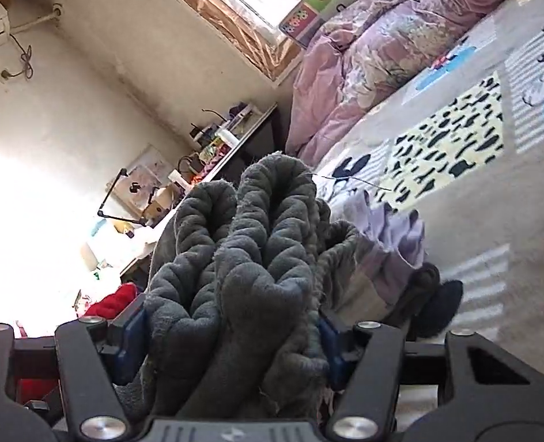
Which lies at a shorter distance from the camera: the lilac garment @ (x=397, y=240) or the point @ (x=466, y=4)?
the lilac garment
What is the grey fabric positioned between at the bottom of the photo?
The black gripper's two jaws
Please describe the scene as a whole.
The tilted view shows an indoor room in which a black gripper is positioned around a thick, bunched grey fabric. To the right is a light surface covered in patterned fabric, with pink floral bedding towards the top. In the background on the left are pale walls and a cluttered desk or shelf area holding various small items.
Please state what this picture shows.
The picture shows a black gripper at a bunched piece of grey fabric, with a patterned bed covering beside it in a room.
